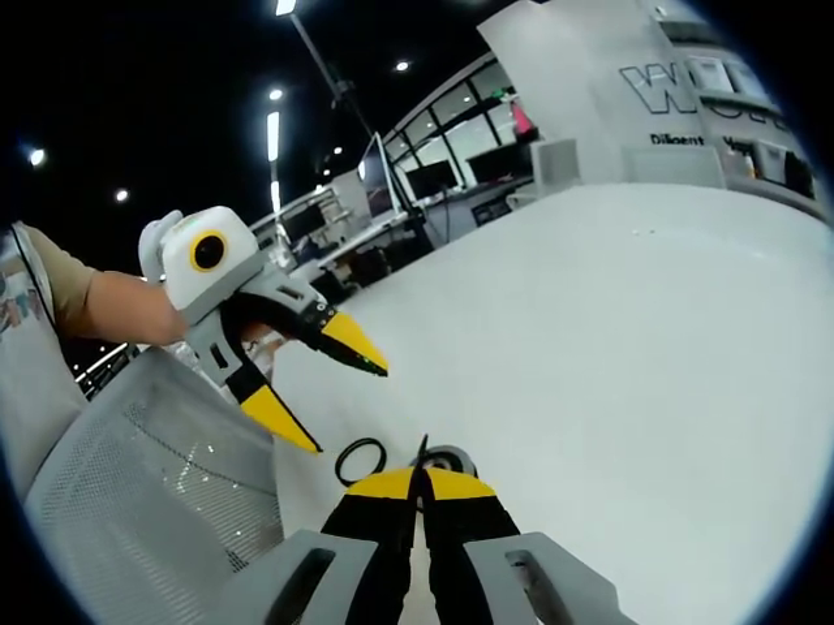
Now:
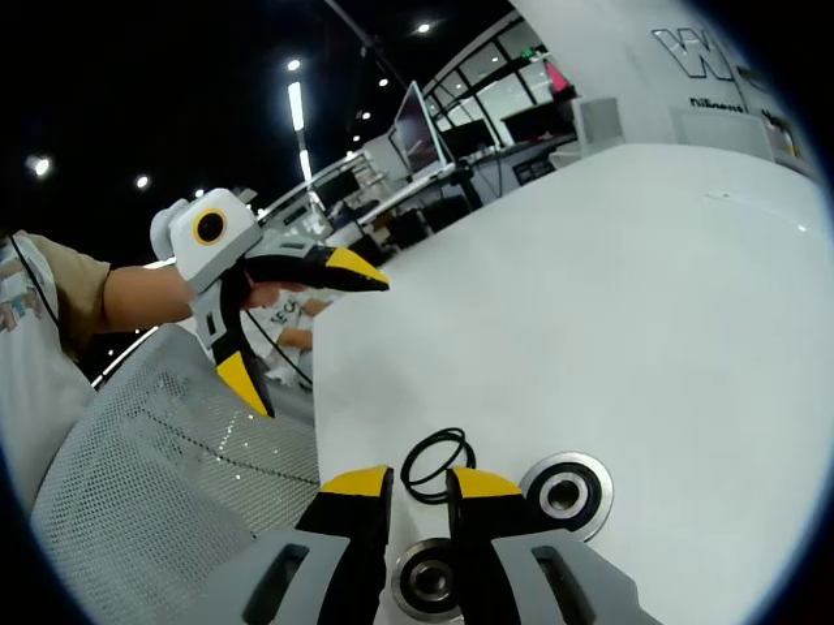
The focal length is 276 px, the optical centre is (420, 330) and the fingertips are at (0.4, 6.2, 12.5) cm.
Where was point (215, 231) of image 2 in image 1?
[214, 257]
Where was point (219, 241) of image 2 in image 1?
[217, 269]
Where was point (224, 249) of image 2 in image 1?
[222, 278]
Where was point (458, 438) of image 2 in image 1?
[377, 443]
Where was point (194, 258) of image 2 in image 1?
[189, 285]
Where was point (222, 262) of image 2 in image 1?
[218, 292]
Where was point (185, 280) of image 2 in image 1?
[178, 309]
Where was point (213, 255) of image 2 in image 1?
[209, 284]
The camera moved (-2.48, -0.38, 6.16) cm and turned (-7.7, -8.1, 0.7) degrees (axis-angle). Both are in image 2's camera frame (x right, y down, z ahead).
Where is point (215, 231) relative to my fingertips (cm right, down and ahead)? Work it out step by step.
In image 1: (214, 257)
Lens distortion: too large to triangulate
Estimated depth ≈ 16.2 cm
Right of the camera ≈ -16.0 cm
Down from the camera ≈ -7.8 cm
From the fingertips = (right, down, depth) − fingertips = (-16.0, -7.8, 16.2) − (0.4, 6.2, 12.5) = (-16.4, -14.0, 3.7) cm
If I closed now, would that point be between the fingertips? no
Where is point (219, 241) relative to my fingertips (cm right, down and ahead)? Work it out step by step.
In image 1: (217, 269)
Lens distortion: too large to triangulate
Estimated depth ≈ 16.7 cm
Right of the camera ≈ -15.8 cm
Down from the camera ≈ -7.0 cm
From the fingertips = (right, down, depth) − fingertips = (-15.8, -7.0, 16.7) − (0.4, 6.2, 12.5) = (-16.2, -13.2, 4.2) cm
If I closed now, would that point be between the fingertips? no
